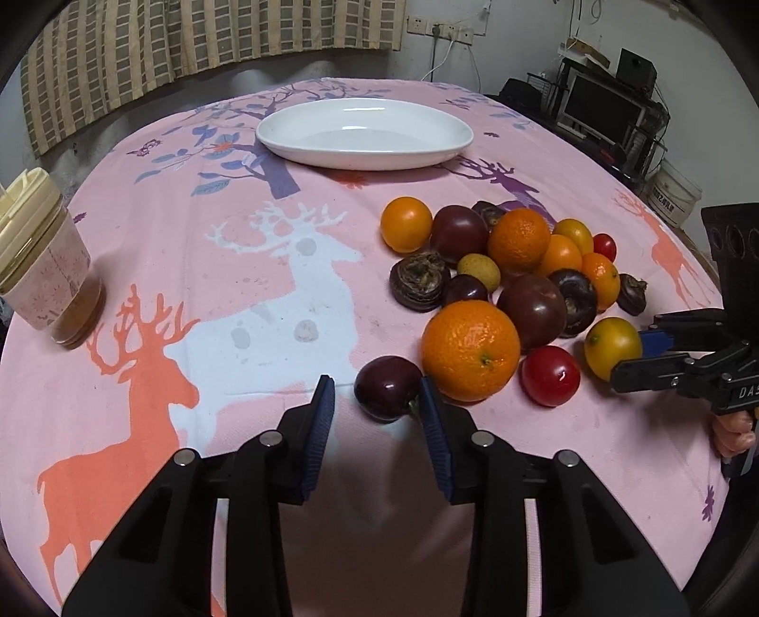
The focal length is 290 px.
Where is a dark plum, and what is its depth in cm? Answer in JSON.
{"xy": [385, 386], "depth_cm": 10.9}
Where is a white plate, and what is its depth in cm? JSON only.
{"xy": [336, 134], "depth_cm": 31.3}
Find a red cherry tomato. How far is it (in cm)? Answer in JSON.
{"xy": [549, 373], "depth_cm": 11.6}
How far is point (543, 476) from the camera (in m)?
0.062
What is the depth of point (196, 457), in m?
0.063
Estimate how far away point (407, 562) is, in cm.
8.4
